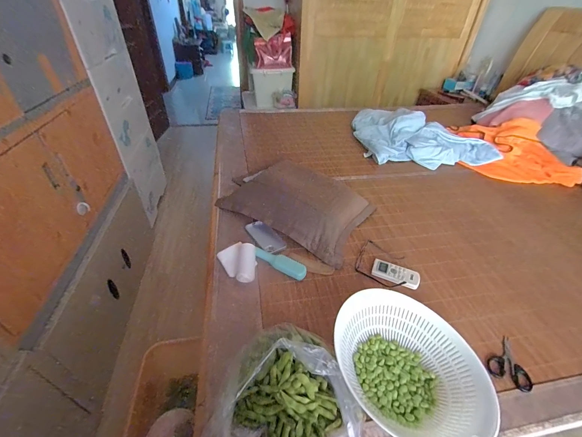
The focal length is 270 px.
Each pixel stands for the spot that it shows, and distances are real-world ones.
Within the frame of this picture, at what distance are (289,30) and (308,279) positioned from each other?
8.249 feet

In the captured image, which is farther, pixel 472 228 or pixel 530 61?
pixel 530 61

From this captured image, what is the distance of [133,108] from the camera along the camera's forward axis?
1.538m

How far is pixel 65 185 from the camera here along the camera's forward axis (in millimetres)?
864

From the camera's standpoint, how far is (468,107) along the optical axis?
217.3 centimetres

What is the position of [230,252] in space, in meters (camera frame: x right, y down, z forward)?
(-0.172, 0.095, 0.767)

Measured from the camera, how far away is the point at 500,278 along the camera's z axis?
2.552 feet

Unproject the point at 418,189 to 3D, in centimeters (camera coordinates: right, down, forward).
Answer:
(55.5, -12.8, 118.1)

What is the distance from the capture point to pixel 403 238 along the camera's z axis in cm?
88.8

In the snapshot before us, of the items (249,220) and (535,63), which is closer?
(249,220)

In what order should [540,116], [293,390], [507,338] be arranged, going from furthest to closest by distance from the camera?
[540,116] > [507,338] > [293,390]

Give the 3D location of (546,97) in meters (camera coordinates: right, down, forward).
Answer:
(1.428, -0.677, 1.513)

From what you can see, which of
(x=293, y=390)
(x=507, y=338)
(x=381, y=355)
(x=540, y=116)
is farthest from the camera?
(x=540, y=116)

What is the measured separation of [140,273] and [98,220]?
313 mm

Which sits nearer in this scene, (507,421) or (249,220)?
(507,421)

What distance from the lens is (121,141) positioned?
1.301 meters

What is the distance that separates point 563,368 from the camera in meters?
0.571

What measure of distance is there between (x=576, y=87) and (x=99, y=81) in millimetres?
2386

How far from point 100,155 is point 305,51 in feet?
6.873

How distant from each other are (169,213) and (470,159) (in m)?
1.751

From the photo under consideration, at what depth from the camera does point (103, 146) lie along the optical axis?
1.141 metres

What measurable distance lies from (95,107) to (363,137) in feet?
4.252

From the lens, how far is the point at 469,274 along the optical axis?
784 millimetres
